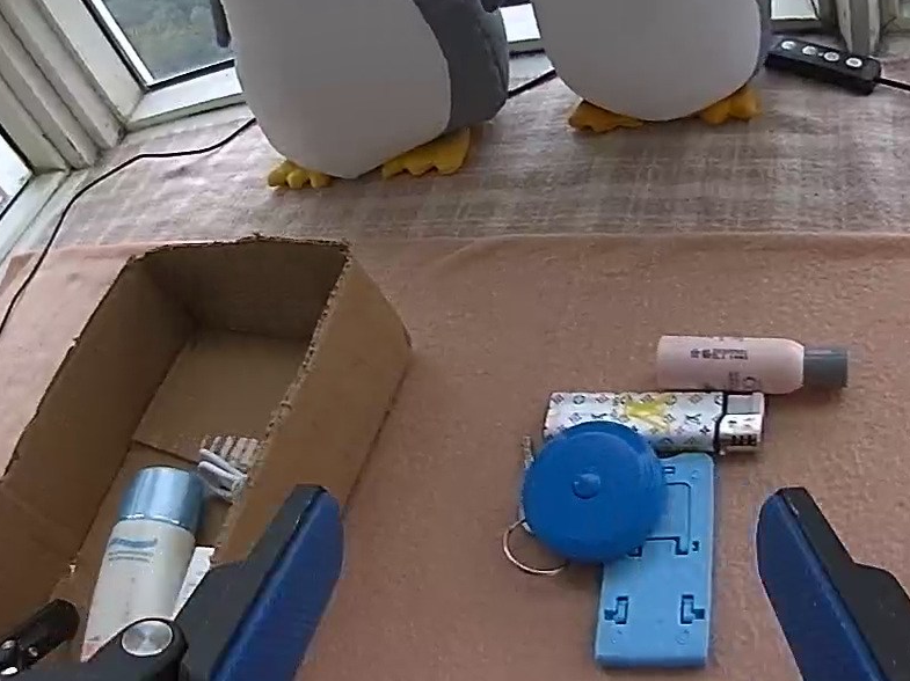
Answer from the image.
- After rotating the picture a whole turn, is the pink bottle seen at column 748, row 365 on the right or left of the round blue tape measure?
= right
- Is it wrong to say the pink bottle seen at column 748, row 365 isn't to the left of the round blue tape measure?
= no
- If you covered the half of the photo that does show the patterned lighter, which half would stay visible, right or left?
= left
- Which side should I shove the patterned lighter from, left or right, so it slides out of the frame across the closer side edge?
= left
